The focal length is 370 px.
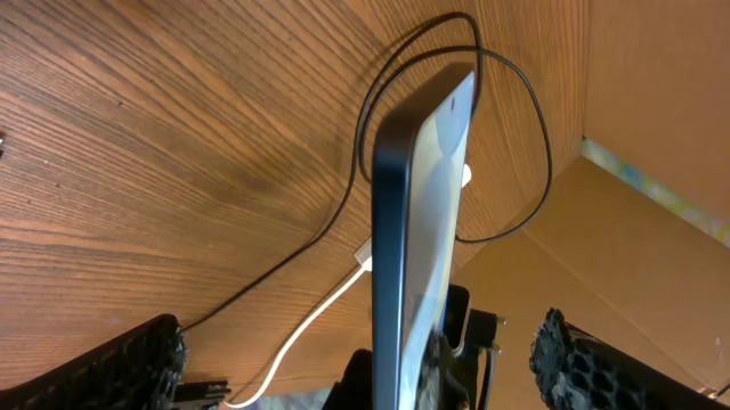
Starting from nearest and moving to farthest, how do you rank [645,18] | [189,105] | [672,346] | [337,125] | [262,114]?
1. [189,105]
2. [262,114]
3. [337,125]
4. [645,18]
5. [672,346]

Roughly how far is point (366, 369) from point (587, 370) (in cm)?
15.3

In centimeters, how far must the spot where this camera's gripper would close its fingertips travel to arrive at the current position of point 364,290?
56.0

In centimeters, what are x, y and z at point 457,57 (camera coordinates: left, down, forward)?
(-10.1, -16.3, 40.5)

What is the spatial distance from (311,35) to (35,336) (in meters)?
0.36

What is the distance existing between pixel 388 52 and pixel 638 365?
329 millimetres

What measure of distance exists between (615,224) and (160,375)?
881 millimetres

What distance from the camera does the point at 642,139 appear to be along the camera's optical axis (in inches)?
24.83

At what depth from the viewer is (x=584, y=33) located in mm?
522

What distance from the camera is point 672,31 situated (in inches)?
16.83

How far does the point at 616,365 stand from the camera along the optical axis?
0.07m

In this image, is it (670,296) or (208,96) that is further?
(670,296)

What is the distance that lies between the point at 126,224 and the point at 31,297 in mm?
95

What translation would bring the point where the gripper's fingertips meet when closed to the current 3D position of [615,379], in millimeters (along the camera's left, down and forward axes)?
(-48, -1, -26)

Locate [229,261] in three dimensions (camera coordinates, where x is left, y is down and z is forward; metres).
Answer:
(0.149, 0.061, 0.405)

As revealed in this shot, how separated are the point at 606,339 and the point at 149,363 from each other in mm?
832

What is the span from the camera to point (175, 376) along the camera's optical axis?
0.307 feet

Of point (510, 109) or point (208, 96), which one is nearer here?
point (208, 96)

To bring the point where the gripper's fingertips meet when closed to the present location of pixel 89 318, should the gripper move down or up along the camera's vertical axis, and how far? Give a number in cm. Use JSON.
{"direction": "down", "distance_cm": 7.3}

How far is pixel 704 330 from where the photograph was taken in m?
0.64

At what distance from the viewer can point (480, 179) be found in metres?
0.63

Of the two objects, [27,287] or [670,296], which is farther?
[670,296]

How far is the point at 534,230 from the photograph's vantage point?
833 millimetres

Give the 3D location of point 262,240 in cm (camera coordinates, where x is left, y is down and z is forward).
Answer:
(11.5, 4.0, 41.4)

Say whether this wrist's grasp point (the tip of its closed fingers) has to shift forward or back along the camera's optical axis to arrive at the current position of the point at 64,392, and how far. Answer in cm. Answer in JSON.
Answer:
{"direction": "back", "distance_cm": 3.6}

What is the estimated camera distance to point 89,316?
34.4 centimetres

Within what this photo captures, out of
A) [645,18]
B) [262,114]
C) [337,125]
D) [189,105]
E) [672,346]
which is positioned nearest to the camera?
[189,105]
